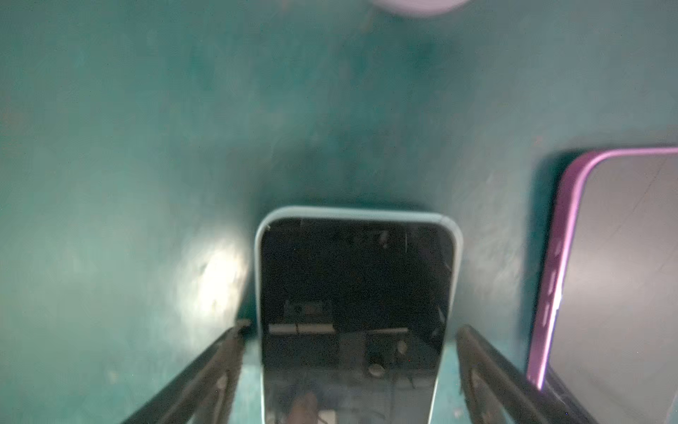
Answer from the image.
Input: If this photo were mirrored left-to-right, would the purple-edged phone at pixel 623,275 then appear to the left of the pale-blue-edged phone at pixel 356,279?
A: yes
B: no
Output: A
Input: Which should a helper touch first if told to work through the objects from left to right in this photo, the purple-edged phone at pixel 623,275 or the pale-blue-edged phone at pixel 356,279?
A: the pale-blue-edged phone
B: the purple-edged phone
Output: A
